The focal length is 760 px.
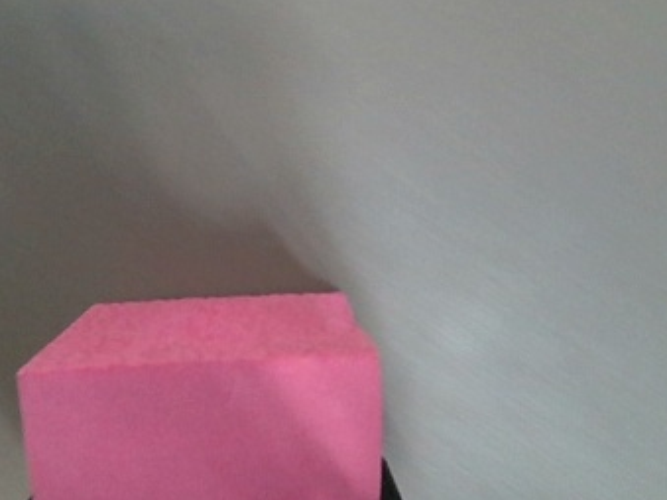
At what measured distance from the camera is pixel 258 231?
0.593 feet

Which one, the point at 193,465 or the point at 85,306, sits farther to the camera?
the point at 85,306

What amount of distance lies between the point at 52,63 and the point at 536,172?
0.117 metres

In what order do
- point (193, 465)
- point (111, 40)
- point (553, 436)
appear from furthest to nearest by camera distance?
1. point (553, 436)
2. point (111, 40)
3. point (193, 465)

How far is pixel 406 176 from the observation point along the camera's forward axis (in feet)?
0.600

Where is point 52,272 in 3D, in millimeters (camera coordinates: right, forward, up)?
(-67, 177, -5)

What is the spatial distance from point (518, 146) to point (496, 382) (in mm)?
58

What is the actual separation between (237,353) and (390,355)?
7.1cm

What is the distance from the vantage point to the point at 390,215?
184 millimetres

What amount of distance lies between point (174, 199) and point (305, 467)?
0.079 m

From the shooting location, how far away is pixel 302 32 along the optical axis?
176mm

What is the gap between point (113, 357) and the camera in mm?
124

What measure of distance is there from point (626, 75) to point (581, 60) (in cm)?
1.2

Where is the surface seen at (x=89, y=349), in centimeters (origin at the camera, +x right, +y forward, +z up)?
(-4.2, 12.9, -1.7)

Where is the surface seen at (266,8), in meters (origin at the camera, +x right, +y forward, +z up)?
(-0.016, 0.175, 0.056)

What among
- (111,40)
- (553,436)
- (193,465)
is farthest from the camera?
(553,436)

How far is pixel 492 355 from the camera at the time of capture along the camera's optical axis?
190 mm

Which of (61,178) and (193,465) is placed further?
(61,178)

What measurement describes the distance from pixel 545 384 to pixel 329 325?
0.240 feet

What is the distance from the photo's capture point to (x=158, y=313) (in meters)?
0.162

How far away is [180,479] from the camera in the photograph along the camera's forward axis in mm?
121

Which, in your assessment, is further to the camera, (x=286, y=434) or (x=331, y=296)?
(x=331, y=296)

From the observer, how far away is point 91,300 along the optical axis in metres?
0.179
